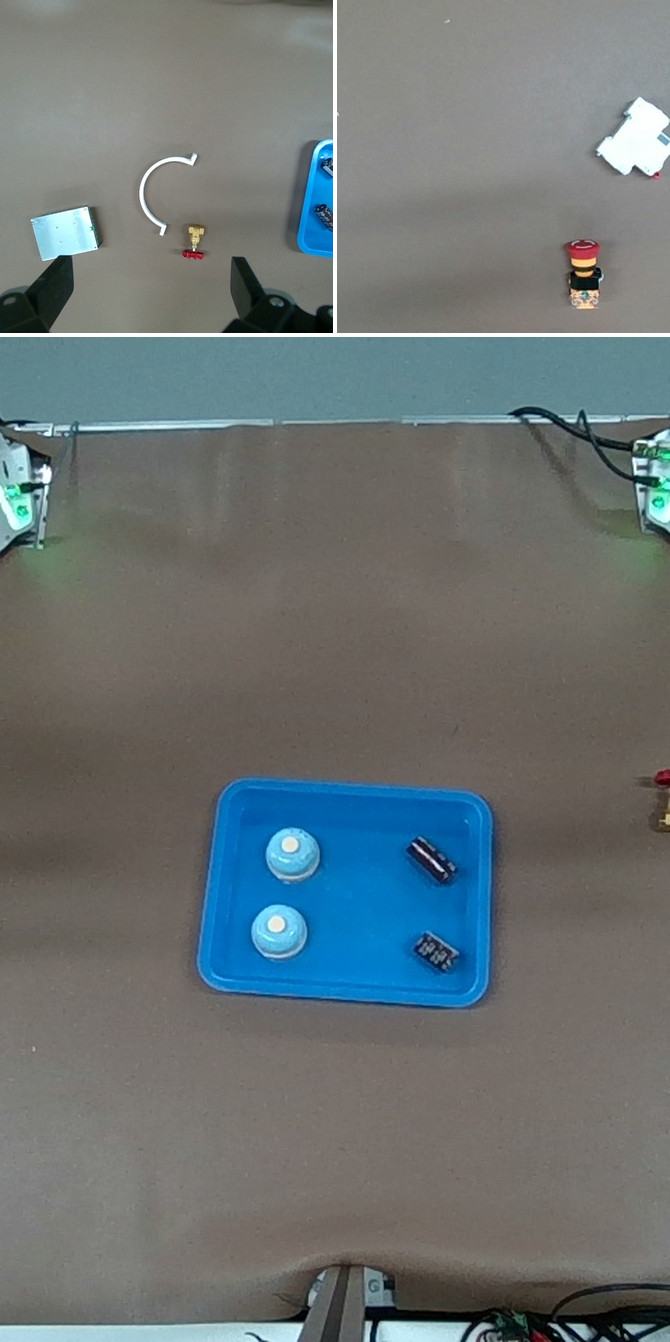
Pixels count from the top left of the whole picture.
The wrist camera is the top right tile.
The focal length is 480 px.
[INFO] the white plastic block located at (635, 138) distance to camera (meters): 0.519
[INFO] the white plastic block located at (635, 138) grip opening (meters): 0.079
